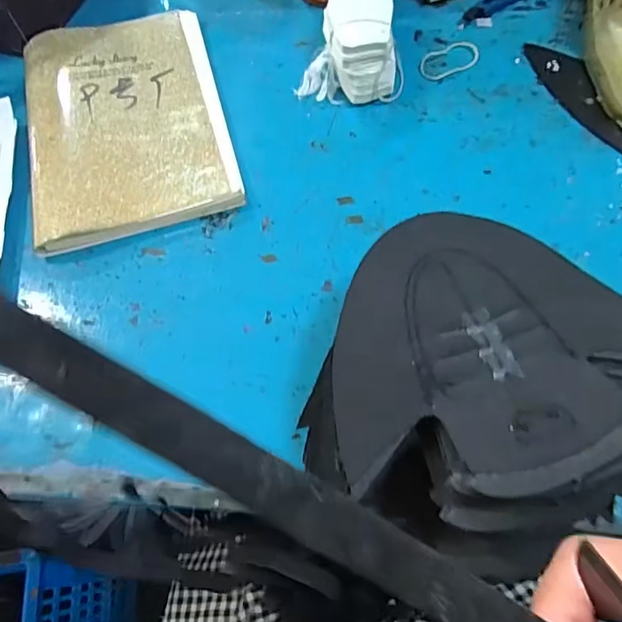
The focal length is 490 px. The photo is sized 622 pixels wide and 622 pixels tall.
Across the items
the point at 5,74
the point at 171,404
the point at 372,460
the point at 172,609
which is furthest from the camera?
the point at 5,74

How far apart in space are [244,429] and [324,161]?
0.242m

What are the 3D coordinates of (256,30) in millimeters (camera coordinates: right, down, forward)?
(-58, -295, 512)

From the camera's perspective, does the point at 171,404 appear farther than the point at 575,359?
No

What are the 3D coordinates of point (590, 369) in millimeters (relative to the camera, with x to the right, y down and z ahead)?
(145, 30, 262)

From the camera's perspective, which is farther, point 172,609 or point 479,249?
point 172,609

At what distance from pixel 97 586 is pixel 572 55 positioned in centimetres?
103.4

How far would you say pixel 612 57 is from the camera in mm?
430

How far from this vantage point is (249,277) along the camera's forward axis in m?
0.393

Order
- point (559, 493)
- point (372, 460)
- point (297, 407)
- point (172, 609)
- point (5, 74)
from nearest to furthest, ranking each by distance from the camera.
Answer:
point (559, 493) → point (372, 460) → point (297, 407) → point (172, 609) → point (5, 74)

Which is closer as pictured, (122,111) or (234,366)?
(234,366)

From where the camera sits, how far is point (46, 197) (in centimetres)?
41.4

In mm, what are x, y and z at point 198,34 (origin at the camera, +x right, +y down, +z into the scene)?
(-115, -283, 497)

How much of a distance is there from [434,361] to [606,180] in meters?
0.262

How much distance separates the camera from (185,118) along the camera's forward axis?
0.448m

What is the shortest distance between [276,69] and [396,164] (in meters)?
0.163

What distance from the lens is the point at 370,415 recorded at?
270mm

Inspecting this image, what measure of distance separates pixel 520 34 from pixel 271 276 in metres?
0.351

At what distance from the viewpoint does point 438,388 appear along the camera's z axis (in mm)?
267

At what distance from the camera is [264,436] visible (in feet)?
1.117

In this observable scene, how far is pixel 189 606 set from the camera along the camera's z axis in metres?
0.421

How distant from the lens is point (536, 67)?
0.467m

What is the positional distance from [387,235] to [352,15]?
0.246 m
